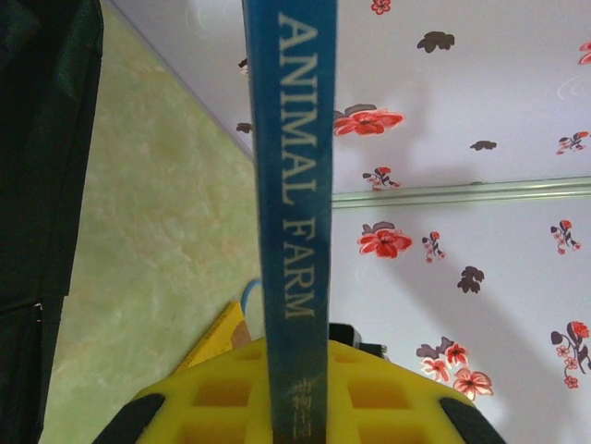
### Checking: how far is the point at [397, 131] from my camera right now, in cm? A rough figure will do. Answer in JSON.
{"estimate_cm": 61}

### Tell which is farther away: the point at [186, 331] or the point at [471, 120]. Answer in JSON.
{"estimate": "point at [471, 120]"}

### Depth of the point at [255, 259] from the viewer, in cm? A rough figure will do. Answer in JSON.
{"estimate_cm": 68}

### How far off is the point at [340, 185] from whoever took this picture, in cm? A rough figure will do. Answer in JSON.
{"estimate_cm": 82}

### Can you tell how far the point at [408, 349] is from the camera, in cm? A rough figure will do. Answer in JSON.
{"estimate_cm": 73}

